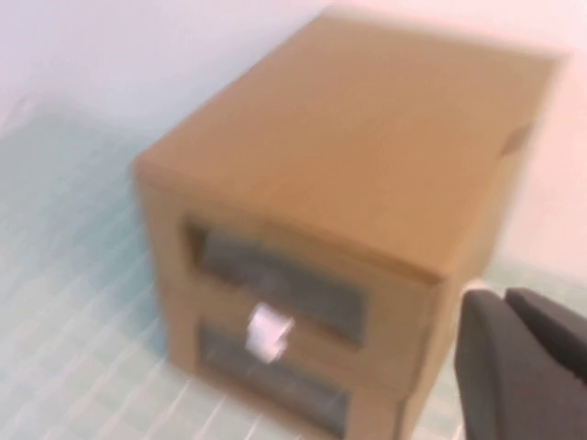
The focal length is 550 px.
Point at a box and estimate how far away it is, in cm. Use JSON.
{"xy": [333, 192], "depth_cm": 44.9}
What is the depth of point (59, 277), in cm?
80.4
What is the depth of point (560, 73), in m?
0.589
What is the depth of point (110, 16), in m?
0.874
